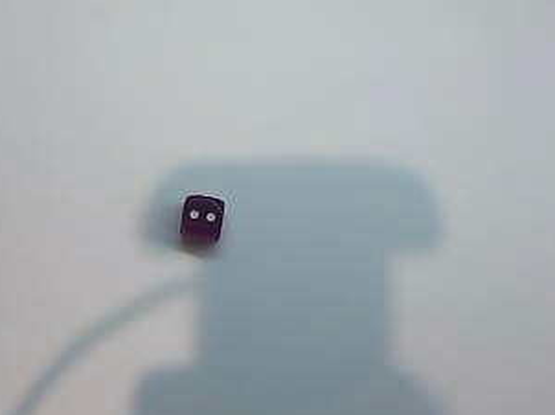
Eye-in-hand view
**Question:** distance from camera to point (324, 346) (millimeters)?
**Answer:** 254

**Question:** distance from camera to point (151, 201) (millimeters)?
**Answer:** 257

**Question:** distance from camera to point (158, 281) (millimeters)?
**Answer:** 253

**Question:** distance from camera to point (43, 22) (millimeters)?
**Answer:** 264

